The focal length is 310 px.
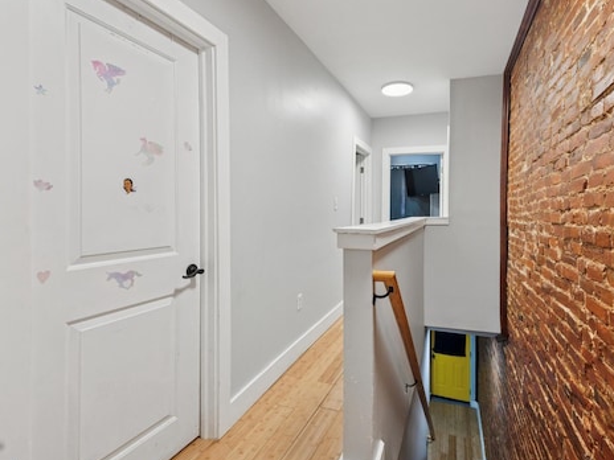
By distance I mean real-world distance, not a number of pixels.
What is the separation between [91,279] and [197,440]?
3.28 ft

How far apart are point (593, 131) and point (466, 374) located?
3970mm

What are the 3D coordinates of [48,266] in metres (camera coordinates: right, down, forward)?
(-0.81, 0.11, 1.15)

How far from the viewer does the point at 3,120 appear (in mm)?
954

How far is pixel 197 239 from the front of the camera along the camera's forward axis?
1663 mm

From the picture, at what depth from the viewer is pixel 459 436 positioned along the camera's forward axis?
12.3ft

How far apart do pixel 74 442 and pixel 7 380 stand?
1.39 feet

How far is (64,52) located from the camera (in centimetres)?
113

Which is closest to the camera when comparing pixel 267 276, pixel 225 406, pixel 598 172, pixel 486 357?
pixel 598 172

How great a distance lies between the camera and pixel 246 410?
1.91 m

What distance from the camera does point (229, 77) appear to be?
1704 millimetres

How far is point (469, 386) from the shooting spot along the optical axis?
4.04m

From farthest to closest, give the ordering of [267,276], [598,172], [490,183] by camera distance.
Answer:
[490,183] → [267,276] → [598,172]

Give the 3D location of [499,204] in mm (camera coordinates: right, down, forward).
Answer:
(1874, -252, 2800)

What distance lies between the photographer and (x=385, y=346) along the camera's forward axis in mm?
1663

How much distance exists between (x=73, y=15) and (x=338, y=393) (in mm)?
2236

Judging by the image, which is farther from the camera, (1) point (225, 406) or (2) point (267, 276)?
(2) point (267, 276)

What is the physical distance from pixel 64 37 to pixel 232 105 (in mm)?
729

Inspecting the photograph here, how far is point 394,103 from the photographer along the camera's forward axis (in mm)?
3837

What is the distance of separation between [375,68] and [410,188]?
2.98m

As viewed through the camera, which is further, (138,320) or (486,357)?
(486,357)

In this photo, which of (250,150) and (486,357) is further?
(486,357)

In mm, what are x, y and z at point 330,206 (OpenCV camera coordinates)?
(261, -244, 3162)
